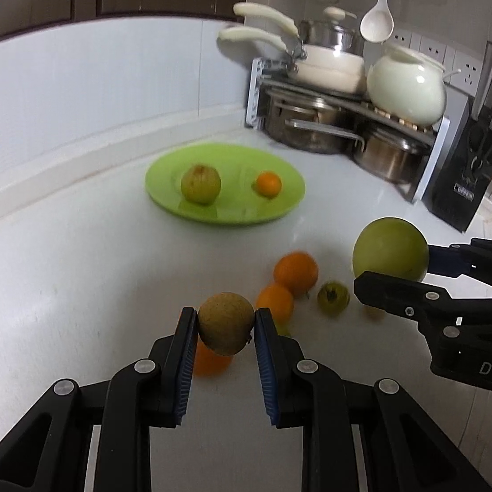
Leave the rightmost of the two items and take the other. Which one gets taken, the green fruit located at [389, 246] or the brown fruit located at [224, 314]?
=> the brown fruit
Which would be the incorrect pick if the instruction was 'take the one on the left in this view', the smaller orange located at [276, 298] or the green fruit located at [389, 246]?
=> the green fruit
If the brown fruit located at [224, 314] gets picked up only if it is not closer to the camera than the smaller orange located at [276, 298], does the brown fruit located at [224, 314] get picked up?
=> no
